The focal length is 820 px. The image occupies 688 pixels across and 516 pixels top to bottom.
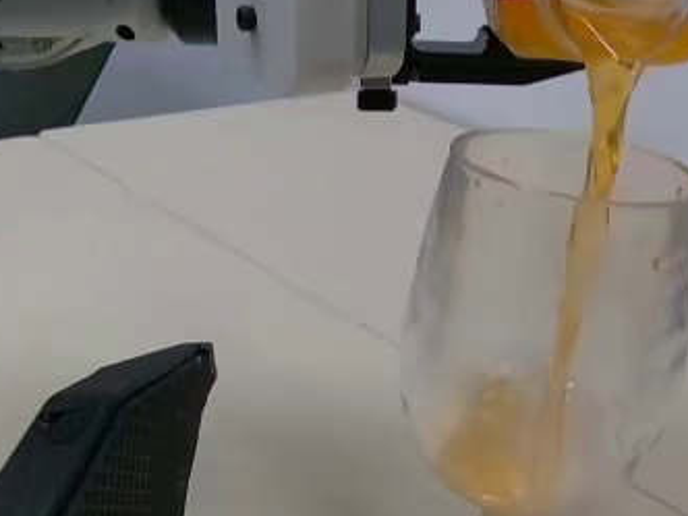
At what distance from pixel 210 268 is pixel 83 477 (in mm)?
452

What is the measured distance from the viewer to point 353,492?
1.083 ft

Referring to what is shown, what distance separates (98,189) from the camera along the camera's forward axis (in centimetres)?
63.0

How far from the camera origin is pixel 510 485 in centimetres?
20.2

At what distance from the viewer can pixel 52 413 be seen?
7.5 centimetres

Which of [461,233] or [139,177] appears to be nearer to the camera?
[461,233]

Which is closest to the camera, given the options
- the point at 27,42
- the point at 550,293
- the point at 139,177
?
the point at 550,293

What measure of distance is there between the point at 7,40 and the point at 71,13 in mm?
24

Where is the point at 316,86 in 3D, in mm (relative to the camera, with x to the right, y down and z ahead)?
(-6, -40, 196)

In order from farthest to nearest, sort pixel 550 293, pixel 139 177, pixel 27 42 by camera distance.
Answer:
pixel 139 177, pixel 27 42, pixel 550 293

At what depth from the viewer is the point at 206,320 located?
45.4cm

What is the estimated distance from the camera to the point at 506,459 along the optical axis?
0.198 metres

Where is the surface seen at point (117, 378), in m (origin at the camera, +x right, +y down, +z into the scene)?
(-0.023, 0.012, 0.083)

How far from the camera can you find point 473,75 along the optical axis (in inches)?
8.97

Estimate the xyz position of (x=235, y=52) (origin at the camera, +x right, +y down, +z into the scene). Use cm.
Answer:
(-2.7, -5.1, 20.9)

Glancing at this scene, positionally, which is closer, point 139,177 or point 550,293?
point 550,293

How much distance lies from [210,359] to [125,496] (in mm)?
30

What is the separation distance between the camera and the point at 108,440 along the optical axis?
71mm

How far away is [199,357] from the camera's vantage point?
0.322 feet

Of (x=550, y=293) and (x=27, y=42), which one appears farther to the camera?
(x=27, y=42)

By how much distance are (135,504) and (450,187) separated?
0.387 ft

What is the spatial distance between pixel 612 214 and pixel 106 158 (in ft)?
1.946

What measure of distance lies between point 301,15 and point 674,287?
10.4 cm
